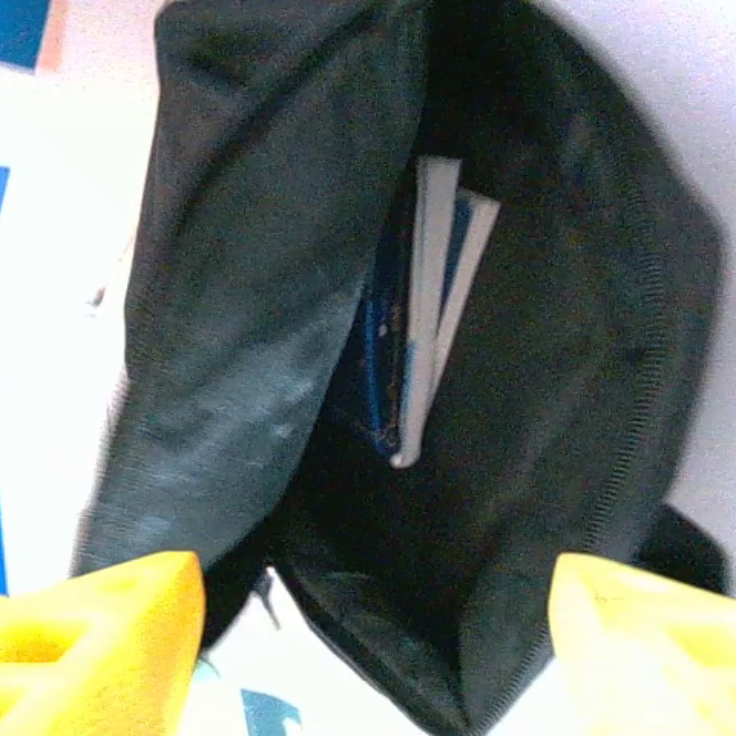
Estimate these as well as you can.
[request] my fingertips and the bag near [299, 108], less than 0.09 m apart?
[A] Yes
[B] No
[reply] B
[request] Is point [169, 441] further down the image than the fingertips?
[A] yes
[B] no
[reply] B
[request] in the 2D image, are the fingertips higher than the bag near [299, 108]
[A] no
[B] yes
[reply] A
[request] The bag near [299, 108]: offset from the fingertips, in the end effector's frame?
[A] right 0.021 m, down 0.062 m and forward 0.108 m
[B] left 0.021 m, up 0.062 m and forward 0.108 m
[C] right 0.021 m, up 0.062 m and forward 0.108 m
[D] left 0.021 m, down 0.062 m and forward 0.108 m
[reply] B
